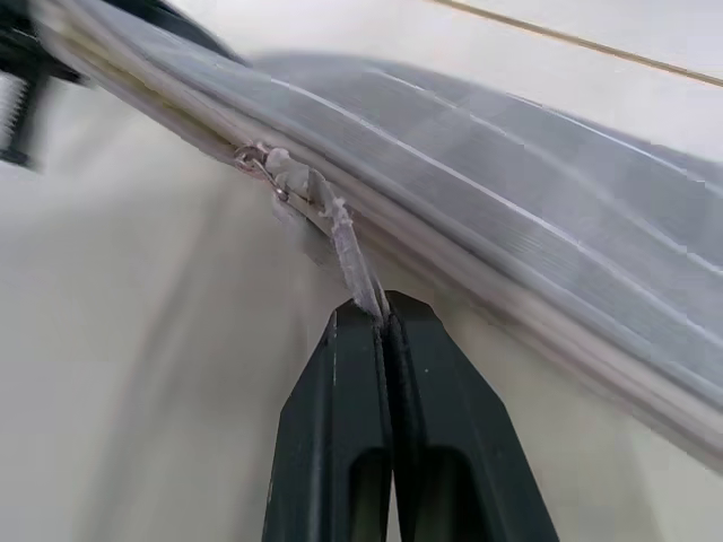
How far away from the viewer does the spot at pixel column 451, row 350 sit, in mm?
The depth is 71 millimeters.
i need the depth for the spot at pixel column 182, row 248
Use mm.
167 millimeters or so.
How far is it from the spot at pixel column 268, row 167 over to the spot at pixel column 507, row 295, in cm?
5.5 centimeters or so.
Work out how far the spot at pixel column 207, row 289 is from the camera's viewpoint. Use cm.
The depth is 15.1 centimeters.
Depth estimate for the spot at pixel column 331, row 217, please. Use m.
I'd estimate 0.086 meters.
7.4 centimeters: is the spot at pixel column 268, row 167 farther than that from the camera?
Yes.
